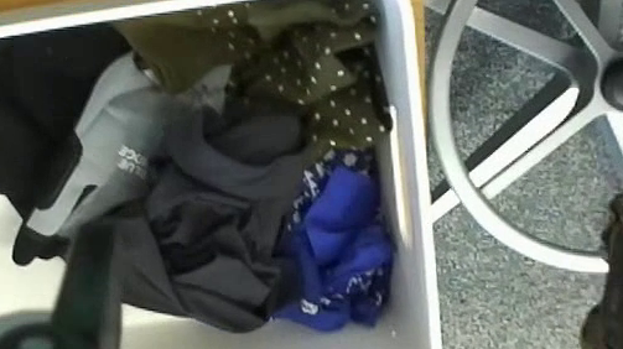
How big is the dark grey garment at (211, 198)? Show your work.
True span ≈ 14.7 cm
Opposite edges: (197, 319), (221, 115)
Apparent span = √((221 - 197)² + (319 - 115)²) = 205 px
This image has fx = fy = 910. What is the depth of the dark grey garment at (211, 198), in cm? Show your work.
Distance = focal length × true span / apparent span = 910 × 14.7 / 205 = 65.3 cm
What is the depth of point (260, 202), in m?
0.611
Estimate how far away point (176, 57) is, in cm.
61.8
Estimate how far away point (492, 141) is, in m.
1.254
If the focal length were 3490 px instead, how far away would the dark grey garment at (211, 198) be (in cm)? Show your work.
Distance = focal length × true span / apparent span = 3490 × 14.7 / 205 = 250.3 cm
